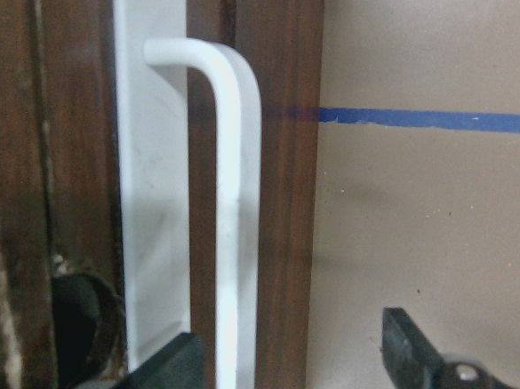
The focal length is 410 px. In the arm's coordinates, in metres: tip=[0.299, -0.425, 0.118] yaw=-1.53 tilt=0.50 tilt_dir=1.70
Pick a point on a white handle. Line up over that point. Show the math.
White handle: pixel (225, 68)
Going straight down, the gripper lands at: (287, 327)
Offset right in the picture ≈ 0.004 m
Offset up in the picture ≈ 0.094 m
Picture right, in the arm's axes = (cos(yaw), sin(yaw)) = (cos(-1.53), sin(-1.53)) = (0.041, -0.999)
Picture up, in the arm's axes = (-sin(yaw), cos(yaw)) = (0.999, 0.041)
Move = offset right × picture right + offset up × picture up = 0.004 × (0.041, -0.999) + 0.094 × (0.999, 0.041) = (0.094, 0.000) m
New position = tip + move = (0.299, -0.425) + (0.094, 0.000) = (0.393, -0.425) m
Distance to move = √(0.094² + 0.000²) = 0.094 m
Lined up before moving (within 0.02 m)? 0.094 ≥ 0.02, so no
